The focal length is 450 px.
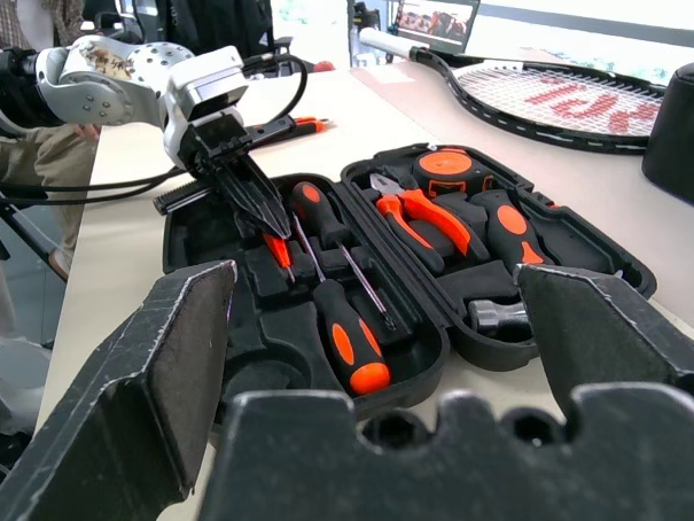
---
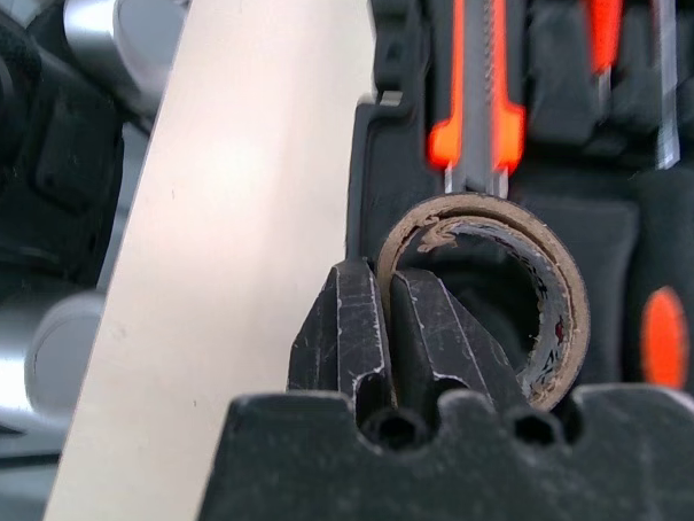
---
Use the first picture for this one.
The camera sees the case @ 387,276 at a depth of 11.6 inches.
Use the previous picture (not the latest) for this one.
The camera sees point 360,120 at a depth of 23.8 inches.
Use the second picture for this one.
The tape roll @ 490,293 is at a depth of 4.4 inches.
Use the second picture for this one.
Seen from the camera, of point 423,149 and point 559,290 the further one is point 423,149.
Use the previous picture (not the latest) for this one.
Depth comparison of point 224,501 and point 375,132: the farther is point 375,132.
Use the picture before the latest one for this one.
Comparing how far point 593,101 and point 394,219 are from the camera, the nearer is point 394,219.
